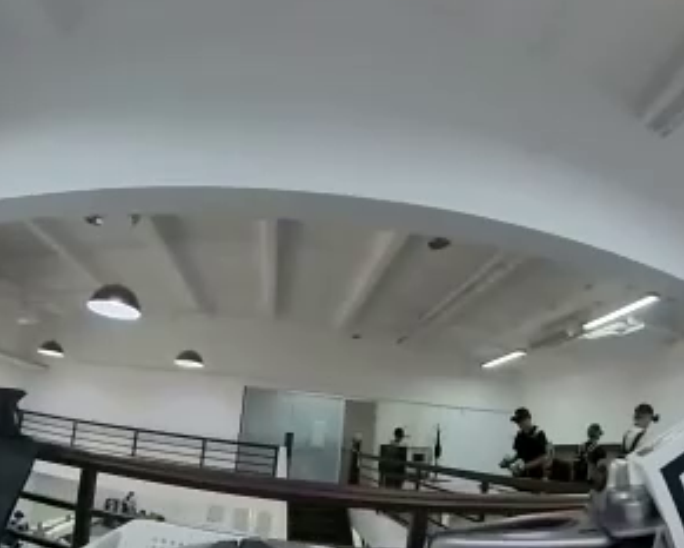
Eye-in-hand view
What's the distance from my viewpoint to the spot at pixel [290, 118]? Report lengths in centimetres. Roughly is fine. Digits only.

136

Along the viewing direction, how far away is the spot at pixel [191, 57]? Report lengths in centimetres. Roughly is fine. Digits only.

142

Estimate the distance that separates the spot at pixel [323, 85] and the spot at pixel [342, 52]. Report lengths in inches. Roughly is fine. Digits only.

8

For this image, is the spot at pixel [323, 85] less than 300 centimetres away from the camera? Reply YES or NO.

YES

